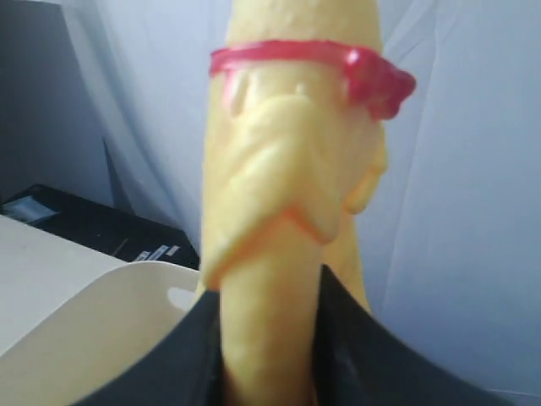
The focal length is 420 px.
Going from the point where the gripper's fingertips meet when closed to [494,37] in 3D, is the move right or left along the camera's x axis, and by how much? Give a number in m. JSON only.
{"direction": "right", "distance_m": 0.223}

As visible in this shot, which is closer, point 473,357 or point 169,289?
point 169,289

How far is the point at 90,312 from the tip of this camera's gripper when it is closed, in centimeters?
33.0

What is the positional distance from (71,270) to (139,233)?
0.380 metres

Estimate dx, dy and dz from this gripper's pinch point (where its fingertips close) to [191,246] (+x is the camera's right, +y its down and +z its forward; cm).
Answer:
(-17.5, 10.2, 80.4)

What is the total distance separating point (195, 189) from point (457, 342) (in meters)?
0.483

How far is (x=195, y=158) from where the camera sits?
28.40 inches

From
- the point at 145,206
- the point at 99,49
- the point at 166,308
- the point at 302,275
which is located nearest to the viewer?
the point at 302,275

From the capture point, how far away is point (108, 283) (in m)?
0.396

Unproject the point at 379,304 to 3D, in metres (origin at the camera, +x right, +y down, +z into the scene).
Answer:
(0.161, 0.175, 0.612)

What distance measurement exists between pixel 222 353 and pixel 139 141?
78.4 cm

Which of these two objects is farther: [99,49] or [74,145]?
[74,145]

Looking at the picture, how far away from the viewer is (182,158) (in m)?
0.743

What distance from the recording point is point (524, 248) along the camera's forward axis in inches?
19.37

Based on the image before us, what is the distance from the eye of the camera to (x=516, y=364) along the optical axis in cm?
56.4

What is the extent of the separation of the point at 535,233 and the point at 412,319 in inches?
8.08

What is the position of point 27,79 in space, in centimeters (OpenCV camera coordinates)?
(-55.7, -24.4, 96.8)

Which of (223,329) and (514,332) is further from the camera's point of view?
(514,332)

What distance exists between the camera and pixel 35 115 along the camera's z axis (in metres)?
1.014

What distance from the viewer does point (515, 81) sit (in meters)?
0.427

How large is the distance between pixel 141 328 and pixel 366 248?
31.0 cm

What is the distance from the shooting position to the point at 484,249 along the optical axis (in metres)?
0.512

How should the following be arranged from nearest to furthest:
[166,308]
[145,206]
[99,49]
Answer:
[166,308] < [99,49] < [145,206]

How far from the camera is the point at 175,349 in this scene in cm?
7.7

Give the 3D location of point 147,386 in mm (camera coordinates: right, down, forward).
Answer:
(-19, 31, 65)

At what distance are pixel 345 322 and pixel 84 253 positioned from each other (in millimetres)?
605

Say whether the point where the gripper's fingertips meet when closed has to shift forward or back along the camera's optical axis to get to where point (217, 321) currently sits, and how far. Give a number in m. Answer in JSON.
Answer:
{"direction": "back", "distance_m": 0.033}
